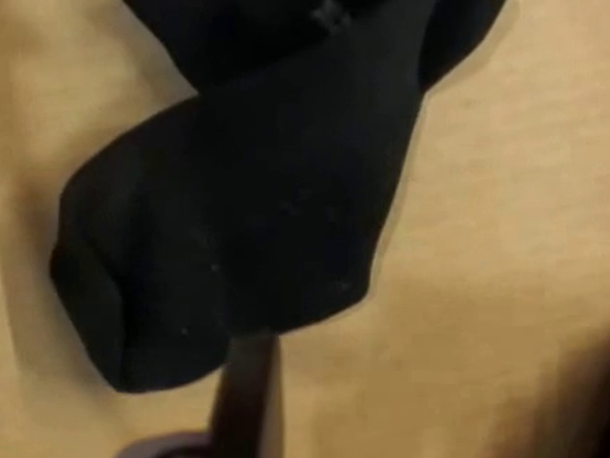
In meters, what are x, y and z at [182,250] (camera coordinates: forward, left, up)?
(0.286, 0.034, -0.006)

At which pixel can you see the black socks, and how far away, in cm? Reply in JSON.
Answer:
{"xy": [255, 189], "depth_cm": 27.8}

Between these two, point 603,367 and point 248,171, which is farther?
point 603,367

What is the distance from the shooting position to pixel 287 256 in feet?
0.941

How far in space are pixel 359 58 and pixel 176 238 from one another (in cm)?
7.1

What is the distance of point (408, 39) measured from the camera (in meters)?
0.266

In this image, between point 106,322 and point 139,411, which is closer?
point 106,322

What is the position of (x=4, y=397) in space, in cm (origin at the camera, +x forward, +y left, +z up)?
(29.8, 8.6, -4.9)

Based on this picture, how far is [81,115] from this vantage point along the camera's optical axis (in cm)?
27.9

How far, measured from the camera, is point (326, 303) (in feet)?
0.963

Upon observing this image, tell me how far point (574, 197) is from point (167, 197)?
0.125 m

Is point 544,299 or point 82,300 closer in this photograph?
point 82,300

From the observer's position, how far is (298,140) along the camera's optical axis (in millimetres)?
271

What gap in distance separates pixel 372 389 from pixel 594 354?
7.5 centimetres

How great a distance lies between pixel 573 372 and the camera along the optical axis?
0.328 m

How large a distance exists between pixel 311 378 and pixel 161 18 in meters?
0.116

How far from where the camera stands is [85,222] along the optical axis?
0.279 meters

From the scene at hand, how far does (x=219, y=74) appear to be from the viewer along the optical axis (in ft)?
0.897
